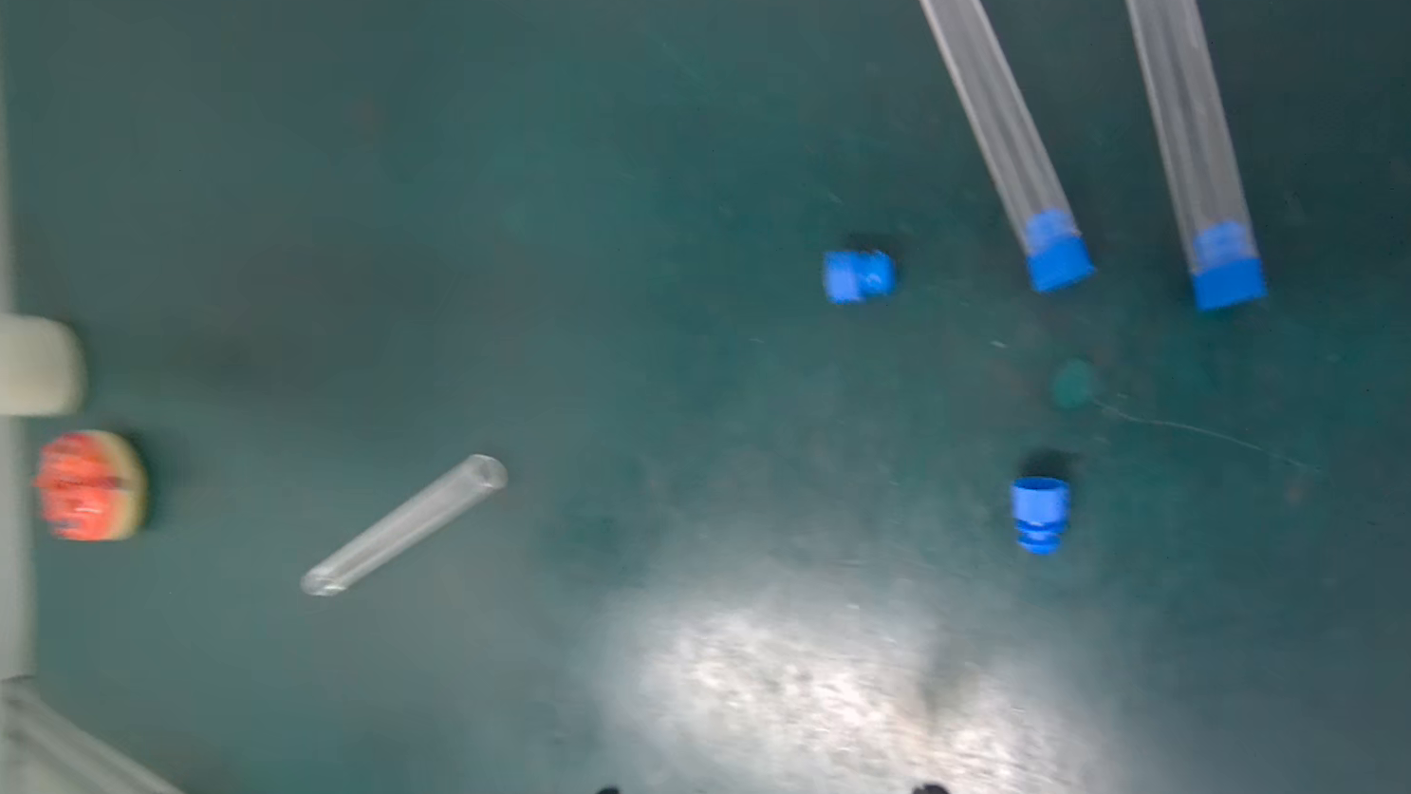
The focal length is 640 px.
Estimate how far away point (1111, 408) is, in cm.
19.8
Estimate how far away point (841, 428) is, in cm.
23.3
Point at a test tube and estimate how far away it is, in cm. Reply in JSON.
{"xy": [999, 117], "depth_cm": 20.3}
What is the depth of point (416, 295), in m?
0.316
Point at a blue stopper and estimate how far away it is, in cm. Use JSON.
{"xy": [1037, 493], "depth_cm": 19.6}
